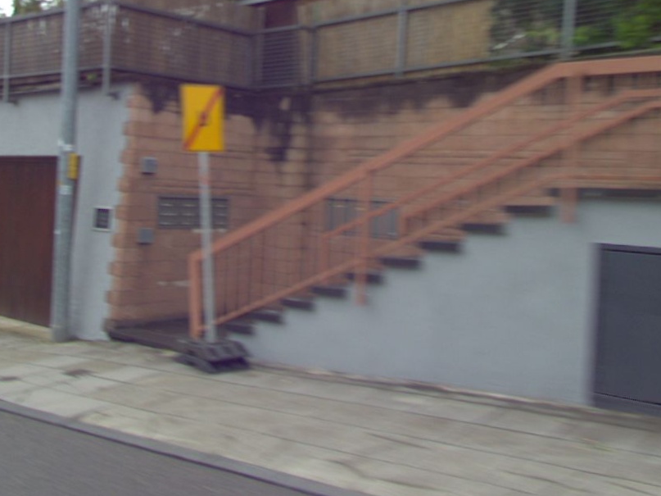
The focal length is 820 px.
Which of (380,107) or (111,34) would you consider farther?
(380,107)

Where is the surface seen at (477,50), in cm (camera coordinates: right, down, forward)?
(167, -224, 975)

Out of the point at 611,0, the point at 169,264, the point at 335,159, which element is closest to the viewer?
the point at 611,0

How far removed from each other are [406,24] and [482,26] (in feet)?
3.16

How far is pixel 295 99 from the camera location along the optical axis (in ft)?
34.6

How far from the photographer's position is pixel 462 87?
961cm

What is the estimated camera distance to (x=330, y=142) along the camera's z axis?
10.6 meters

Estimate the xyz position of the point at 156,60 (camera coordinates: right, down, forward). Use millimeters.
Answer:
(-2146, -2247, 9784)

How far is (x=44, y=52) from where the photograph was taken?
391 inches

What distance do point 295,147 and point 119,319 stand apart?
3159 millimetres

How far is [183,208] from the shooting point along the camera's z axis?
986 cm

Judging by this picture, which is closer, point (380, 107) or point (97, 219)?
point (97, 219)

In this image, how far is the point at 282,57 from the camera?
11.1 m

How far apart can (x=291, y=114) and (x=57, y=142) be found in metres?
3.02

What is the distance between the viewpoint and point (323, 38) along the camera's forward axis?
10937 mm

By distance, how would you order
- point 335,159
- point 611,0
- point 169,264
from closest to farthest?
1. point 611,0
2. point 169,264
3. point 335,159

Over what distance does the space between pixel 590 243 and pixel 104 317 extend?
5.47 m

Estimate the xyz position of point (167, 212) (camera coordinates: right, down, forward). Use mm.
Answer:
(-1966, -411, 9651)

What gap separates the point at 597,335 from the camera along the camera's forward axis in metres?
6.22

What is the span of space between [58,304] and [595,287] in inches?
273

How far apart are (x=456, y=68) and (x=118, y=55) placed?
13.2 ft

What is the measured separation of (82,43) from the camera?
931 centimetres

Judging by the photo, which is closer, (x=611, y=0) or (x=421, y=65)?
(x=611, y=0)
